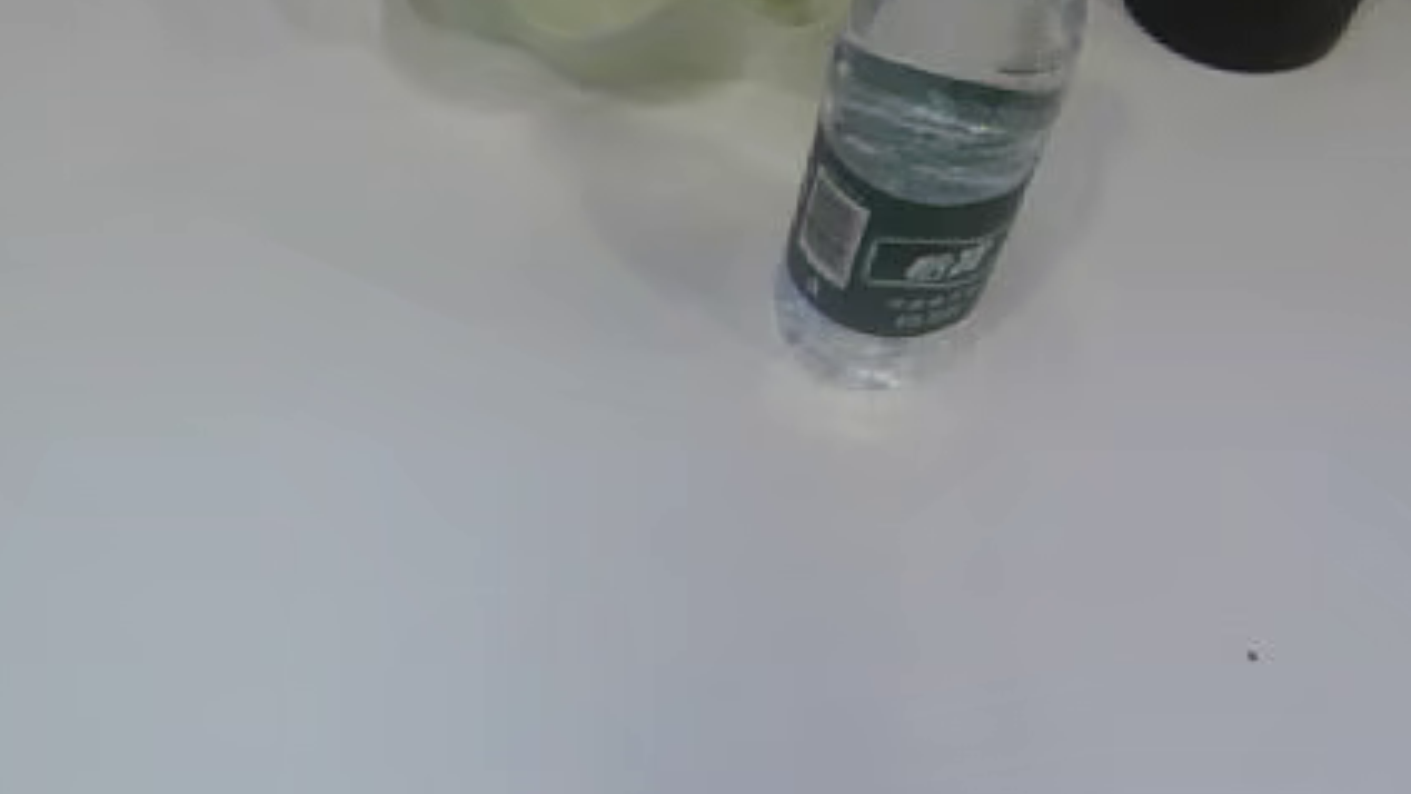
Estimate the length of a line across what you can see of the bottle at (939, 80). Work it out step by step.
True size ≈ 6.0 cm
Edge pixels: (834, 42), (1056, 123)
Apparent size = √((1056 - 834)² + (123 - 42)²) = 236 px
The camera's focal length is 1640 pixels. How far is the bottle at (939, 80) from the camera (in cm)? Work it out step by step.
Distance from the camera = focal length · true size / apparent size = 1640 · 6.0 / 236 = 41.7 cm
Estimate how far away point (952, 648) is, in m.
0.454
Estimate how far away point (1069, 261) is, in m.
0.529
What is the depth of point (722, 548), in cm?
47.1
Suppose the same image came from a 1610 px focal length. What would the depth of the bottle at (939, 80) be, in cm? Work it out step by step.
Distance from the camera = focal length · true size / apparent size = 1610 · 6.0 / 236 = 40.9 cm
